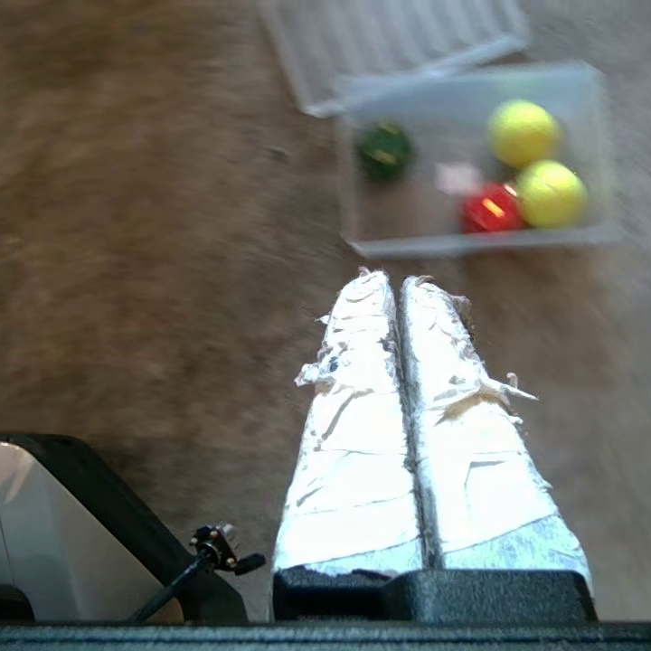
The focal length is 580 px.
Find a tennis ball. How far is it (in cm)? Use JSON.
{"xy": [521, 127], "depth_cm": 59.9}
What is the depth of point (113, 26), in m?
0.673
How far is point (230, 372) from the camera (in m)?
0.624
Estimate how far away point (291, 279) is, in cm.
63.5
